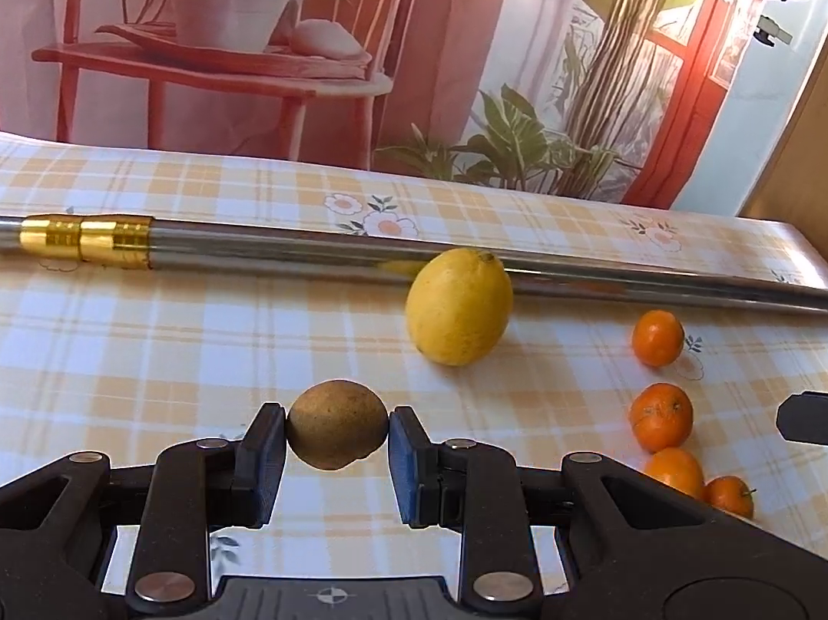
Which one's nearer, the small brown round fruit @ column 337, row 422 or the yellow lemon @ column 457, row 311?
The small brown round fruit.
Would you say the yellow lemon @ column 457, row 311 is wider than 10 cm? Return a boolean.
False
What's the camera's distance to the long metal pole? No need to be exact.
30 cm.
